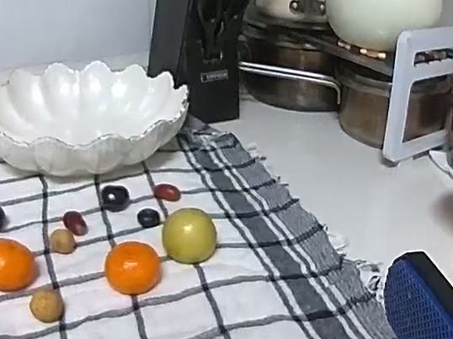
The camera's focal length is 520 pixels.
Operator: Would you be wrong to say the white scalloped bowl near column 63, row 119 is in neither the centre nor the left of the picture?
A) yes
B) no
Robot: A
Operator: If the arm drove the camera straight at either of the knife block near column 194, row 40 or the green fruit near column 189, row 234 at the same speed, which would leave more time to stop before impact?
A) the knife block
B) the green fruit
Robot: A
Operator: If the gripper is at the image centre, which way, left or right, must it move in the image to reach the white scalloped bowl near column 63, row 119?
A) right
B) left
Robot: B
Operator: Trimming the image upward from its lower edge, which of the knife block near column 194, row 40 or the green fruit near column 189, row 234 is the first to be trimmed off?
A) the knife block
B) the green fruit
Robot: B
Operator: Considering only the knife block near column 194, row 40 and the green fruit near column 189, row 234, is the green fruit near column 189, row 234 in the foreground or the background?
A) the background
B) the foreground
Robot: B
